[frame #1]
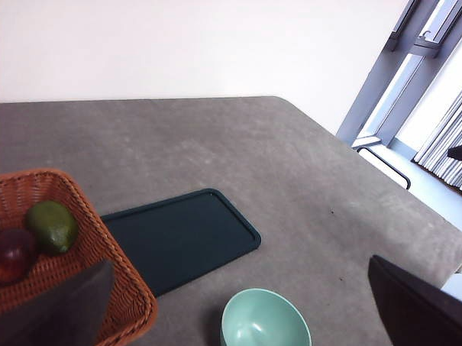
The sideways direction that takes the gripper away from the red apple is right.
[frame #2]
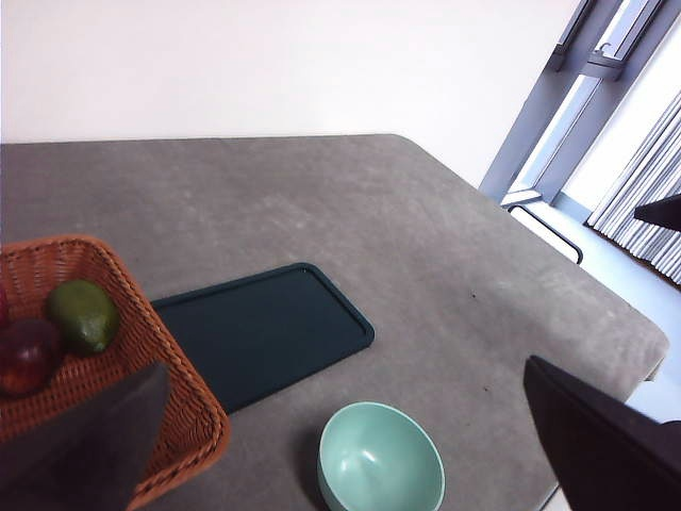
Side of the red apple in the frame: left.
